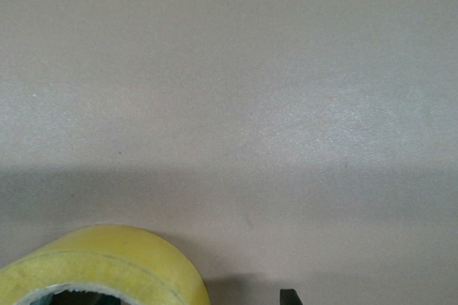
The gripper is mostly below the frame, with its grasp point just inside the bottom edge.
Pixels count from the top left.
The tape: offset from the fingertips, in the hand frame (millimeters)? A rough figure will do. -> 30 mm to the left; 32 mm up; 32 mm back
